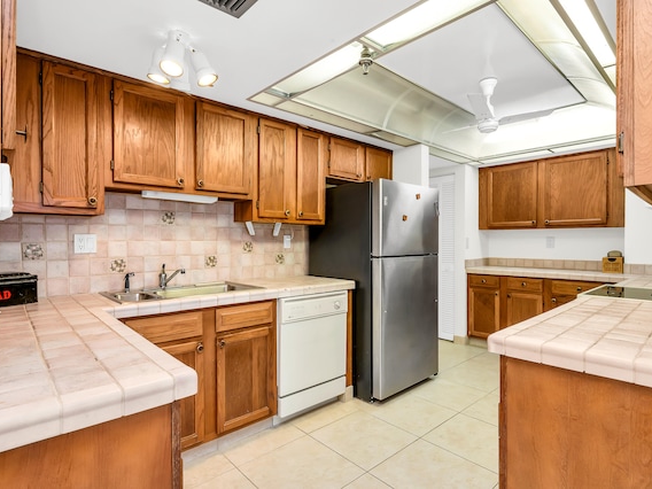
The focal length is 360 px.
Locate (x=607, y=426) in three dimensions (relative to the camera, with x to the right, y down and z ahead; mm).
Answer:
(774, 500, 998)

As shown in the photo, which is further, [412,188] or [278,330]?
[412,188]

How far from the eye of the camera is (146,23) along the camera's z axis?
1544 millimetres

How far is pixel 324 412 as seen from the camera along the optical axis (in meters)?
2.54

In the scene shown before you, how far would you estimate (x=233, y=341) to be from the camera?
2.14 meters

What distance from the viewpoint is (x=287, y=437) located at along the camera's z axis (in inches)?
87.4

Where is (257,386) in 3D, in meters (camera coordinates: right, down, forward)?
(-0.43, 0.89, 2.26)

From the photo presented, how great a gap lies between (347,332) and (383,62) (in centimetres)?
186

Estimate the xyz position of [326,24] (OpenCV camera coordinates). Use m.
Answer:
(0.00, -0.95, 1.56)

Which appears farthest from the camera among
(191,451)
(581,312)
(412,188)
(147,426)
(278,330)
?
(412,188)

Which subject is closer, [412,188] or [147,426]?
[147,426]

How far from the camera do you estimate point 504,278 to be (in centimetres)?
388

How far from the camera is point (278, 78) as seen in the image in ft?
6.78

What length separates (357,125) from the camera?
109 inches

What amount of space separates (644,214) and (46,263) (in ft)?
14.7

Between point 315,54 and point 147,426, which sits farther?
point 315,54

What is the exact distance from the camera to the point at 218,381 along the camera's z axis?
208cm

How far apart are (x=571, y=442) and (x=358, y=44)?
6.08ft

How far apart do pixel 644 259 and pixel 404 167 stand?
2.22m

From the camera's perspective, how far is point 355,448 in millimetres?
2107

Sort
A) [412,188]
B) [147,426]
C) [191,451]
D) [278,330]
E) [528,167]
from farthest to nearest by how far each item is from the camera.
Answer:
[528,167]
[412,188]
[278,330]
[191,451]
[147,426]

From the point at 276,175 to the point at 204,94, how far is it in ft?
2.35

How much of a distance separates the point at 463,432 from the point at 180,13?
2.71 m
